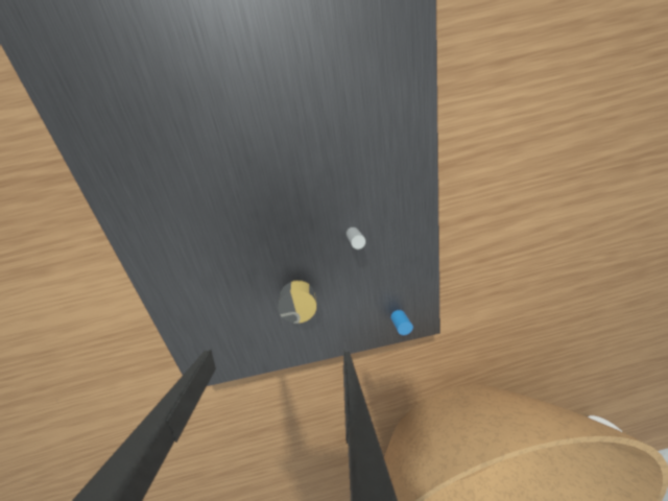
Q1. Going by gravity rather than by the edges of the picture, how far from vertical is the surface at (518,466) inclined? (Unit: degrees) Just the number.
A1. 37

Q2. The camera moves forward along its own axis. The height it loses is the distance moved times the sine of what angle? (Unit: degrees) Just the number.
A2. 68

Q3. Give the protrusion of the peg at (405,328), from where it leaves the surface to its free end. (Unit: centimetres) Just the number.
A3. 1.3

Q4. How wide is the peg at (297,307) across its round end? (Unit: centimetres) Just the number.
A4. 2.2

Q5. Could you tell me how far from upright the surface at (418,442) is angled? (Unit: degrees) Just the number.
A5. 33

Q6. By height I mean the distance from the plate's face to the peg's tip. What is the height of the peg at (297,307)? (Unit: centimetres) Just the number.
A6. 1.2

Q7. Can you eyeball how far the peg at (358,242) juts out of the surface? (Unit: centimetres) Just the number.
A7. 1.6

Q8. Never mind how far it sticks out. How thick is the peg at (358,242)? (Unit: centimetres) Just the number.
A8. 0.7

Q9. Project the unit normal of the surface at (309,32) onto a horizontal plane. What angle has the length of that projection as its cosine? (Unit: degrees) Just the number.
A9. 90

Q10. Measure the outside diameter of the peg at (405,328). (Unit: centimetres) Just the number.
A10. 1.0

